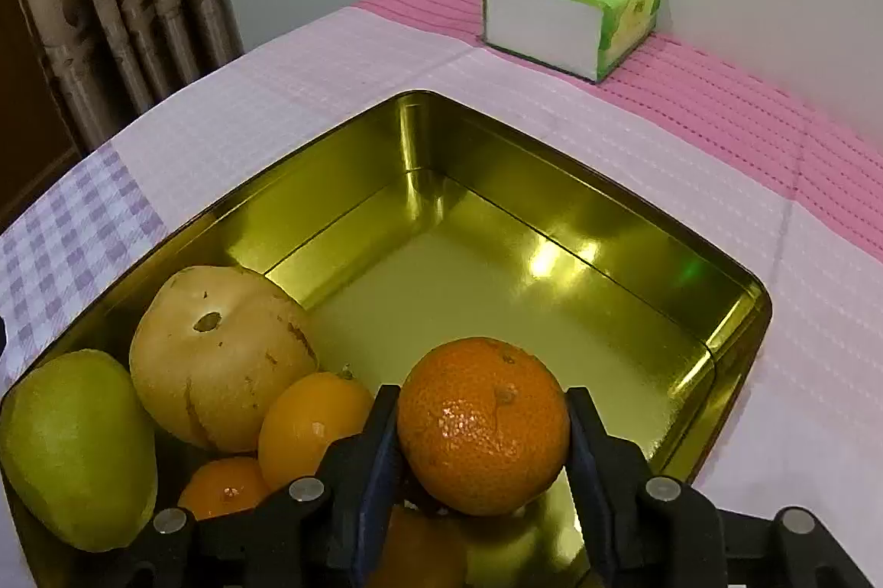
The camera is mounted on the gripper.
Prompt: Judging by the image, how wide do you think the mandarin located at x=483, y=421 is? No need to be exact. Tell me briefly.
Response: That'd be about 37 mm.

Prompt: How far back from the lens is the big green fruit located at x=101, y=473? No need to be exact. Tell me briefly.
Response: Roughly 92 mm.

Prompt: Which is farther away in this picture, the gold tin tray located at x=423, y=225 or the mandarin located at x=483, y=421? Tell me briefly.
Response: The gold tin tray, I'd say.

